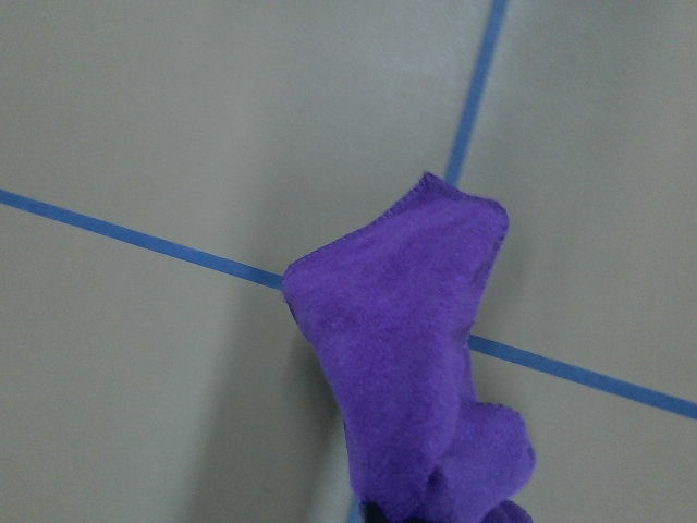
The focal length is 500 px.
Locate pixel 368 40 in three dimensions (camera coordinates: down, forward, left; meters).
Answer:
(-0.157, 0.360, -0.013)

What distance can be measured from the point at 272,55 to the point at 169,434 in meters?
0.29

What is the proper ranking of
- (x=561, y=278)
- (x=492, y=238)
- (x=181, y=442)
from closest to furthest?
1. (x=492, y=238)
2. (x=561, y=278)
3. (x=181, y=442)

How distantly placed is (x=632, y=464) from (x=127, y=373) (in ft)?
1.17

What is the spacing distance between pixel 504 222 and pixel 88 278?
0.994ft

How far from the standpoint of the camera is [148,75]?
38.0 centimetres

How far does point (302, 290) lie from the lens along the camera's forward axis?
282 millimetres

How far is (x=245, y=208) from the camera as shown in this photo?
367mm

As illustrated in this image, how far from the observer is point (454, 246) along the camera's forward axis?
0.27 meters

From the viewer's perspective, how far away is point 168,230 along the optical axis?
1.227ft

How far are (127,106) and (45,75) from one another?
0.246ft

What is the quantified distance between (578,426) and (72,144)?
419mm

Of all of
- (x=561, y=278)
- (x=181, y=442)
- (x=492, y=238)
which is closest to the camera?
(x=492, y=238)

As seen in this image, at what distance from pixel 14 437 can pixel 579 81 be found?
0.49 m

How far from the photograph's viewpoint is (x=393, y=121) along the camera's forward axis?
35.6 cm

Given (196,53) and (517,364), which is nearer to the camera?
(517,364)

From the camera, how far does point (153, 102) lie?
37.9 cm

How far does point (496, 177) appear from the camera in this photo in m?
0.35

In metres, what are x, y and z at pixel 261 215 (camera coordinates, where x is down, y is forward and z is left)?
(-0.032, 0.365, 0.064)

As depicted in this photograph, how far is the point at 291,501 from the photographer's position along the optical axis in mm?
358

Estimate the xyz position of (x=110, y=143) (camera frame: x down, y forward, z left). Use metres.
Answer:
(-0.089, 0.382, 0.182)

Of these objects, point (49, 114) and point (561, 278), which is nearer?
point (561, 278)
